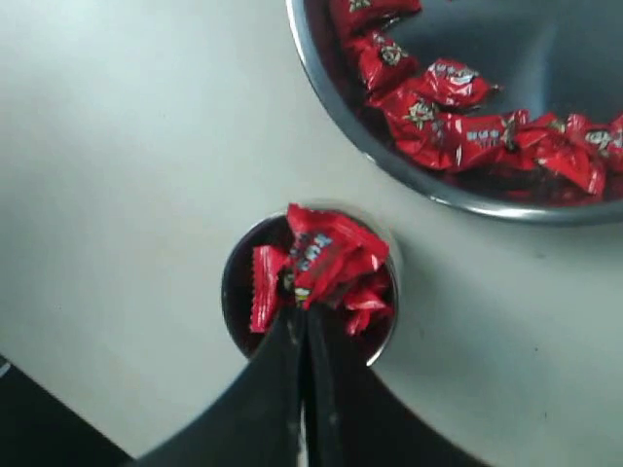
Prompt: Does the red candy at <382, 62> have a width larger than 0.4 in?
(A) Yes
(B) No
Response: (A)

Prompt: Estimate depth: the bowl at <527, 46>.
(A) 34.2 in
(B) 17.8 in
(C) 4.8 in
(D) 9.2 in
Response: (D)

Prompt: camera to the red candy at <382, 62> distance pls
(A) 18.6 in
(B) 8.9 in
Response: (B)

